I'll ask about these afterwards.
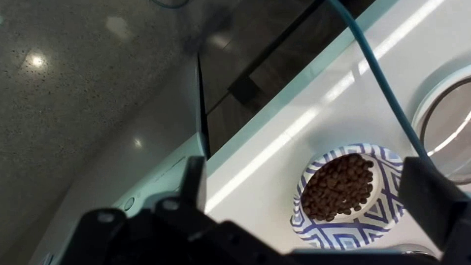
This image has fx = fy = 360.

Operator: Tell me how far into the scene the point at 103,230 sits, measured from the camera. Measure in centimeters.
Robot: The point at 103,230 sits about 10.2 cm away.
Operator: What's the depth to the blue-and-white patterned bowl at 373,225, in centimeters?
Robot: Looks like 45.7 cm.
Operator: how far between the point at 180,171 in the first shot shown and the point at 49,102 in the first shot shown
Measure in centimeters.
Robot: approx 90.8 cm
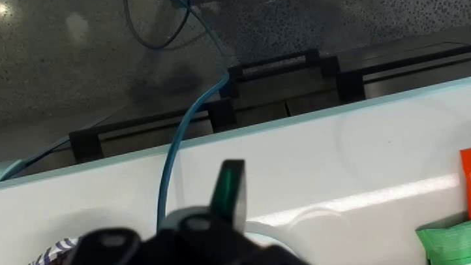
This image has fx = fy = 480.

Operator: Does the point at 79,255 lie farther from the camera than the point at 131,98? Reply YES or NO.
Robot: NO
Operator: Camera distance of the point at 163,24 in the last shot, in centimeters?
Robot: Close to 132.7 cm.
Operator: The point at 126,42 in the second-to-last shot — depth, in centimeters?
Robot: 116.0 cm or so.
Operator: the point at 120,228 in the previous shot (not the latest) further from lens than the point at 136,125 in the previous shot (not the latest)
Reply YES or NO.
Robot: NO
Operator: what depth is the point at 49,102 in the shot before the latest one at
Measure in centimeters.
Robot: About 120.4 cm.
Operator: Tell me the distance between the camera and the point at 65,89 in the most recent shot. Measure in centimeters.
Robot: 137.1 cm or so.
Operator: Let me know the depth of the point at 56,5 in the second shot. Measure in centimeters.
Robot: Depth: 133.2 cm.
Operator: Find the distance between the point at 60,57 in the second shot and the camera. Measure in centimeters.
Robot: The depth is 135.6 cm.
